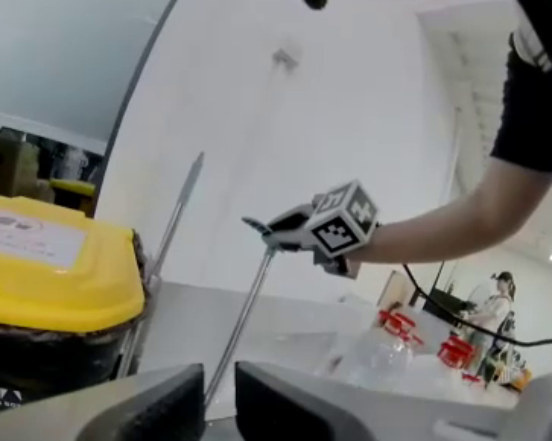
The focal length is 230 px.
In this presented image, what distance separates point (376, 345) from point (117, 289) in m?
0.934

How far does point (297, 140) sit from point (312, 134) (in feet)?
0.251

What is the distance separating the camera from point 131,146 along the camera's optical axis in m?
0.454

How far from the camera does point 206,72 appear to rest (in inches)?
21.23

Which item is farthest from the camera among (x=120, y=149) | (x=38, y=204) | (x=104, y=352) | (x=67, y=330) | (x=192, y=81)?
(x=192, y=81)

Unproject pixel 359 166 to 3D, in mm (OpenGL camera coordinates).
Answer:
(364, 234, -1023)

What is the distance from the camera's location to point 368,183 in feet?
3.596

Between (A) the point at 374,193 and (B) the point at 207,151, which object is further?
(A) the point at 374,193

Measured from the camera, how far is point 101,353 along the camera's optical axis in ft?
0.628

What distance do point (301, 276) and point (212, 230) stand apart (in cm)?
44.7

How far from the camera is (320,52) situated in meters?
0.773

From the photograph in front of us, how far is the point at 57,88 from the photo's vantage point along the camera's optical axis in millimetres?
516

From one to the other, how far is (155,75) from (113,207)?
33.5 centimetres

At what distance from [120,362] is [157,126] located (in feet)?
1.734

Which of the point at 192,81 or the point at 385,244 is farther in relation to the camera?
the point at 192,81

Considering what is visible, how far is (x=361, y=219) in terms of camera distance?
32.8cm

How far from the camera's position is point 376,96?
1024mm

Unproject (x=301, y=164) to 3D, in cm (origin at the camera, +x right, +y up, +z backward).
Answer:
(9.0, 18.9, -80.8)

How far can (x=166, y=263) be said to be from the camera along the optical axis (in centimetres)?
56.3

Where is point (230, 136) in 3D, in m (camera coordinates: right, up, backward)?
(-0.117, 0.236, -0.620)

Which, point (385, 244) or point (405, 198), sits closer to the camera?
point (385, 244)

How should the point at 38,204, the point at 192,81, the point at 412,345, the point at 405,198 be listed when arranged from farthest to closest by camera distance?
1. the point at 405,198
2. the point at 412,345
3. the point at 192,81
4. the point at 38,204

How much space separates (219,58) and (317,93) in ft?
1.214
